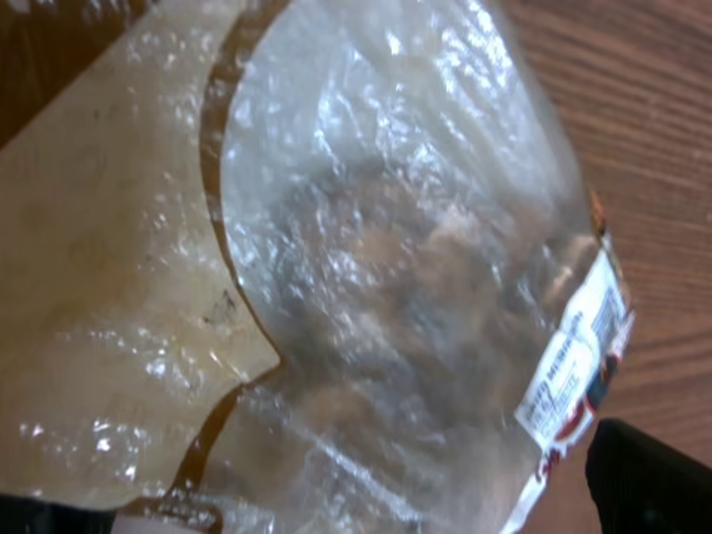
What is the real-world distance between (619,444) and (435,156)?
0.242ft

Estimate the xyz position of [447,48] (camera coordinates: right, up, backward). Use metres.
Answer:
(0.021, 0.050, -0.110)

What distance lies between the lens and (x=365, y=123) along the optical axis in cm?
11.3

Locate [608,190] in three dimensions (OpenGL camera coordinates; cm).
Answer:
(7.7, 2.3, -14.7)

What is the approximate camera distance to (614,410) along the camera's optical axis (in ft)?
0.642

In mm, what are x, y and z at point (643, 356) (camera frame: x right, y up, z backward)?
(112, -35, -187)

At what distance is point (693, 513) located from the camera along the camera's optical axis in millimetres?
68

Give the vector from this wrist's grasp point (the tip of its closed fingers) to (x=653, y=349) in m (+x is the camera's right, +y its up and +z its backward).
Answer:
(0.118, 0.002, -0.092)

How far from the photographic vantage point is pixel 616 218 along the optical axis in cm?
15.3

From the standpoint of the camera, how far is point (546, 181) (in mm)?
132

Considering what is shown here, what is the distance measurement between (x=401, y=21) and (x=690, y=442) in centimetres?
23.6

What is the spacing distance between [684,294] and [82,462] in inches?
7.83

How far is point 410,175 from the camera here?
120 mm

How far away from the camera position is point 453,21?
107 mm

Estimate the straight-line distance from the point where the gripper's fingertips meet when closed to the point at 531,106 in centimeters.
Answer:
9.4

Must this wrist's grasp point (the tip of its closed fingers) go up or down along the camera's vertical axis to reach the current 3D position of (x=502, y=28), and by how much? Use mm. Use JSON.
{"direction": "up", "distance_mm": 91}

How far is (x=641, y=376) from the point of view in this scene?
192 millimetres

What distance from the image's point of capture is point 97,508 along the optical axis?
8.8 centimetres

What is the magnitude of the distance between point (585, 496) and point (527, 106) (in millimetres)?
180

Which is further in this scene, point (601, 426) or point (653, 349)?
point (653, 349)

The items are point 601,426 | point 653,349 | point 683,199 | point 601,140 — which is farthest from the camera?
point 653,349

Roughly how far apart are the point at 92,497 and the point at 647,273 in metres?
0.176

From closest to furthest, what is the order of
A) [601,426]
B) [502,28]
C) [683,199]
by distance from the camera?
[601,426] < [502,28] < [683,199]

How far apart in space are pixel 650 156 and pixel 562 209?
0.123ft

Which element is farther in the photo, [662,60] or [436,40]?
[662,60]

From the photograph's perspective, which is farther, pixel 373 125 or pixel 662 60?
pixel 662 60
